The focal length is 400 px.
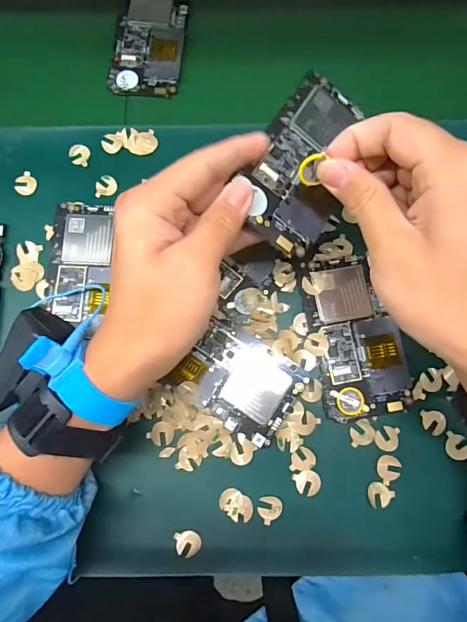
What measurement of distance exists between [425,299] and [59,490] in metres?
0.236

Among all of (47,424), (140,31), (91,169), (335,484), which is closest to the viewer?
(47,424)

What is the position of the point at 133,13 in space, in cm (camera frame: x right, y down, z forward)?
(-9.7, -28.9, 38.7)

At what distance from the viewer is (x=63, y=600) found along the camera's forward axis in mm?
418

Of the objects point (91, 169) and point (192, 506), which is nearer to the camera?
point (192, 506)

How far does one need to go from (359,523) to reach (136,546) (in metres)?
0.163

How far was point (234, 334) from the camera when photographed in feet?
1.030

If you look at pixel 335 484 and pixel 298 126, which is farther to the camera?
pixel 335 484

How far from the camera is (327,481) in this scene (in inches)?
11.62

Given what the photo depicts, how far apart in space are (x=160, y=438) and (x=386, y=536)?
0.177 metres

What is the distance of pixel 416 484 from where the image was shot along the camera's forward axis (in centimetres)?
29.3

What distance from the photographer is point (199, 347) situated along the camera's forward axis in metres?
0.312

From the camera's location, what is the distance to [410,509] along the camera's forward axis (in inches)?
11.42

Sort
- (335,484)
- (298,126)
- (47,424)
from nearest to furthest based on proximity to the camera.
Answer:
1. (47,424)
2. (298,126)
3. (335,484)

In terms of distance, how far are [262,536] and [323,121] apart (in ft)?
0.961

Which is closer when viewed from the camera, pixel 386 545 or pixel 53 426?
pixel 53 426

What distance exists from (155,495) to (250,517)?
72 millimetres

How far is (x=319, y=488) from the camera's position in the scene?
294 millimetres

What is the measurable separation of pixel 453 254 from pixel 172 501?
248 mm

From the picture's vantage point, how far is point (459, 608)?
1.318 ft

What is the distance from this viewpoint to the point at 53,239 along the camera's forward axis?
1.092ft

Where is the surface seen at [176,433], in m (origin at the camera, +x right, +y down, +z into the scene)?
(-0.043, 0.092, 0.305)

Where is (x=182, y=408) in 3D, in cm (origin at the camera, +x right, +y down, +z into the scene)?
(-3.8, 7.4, 30.5)
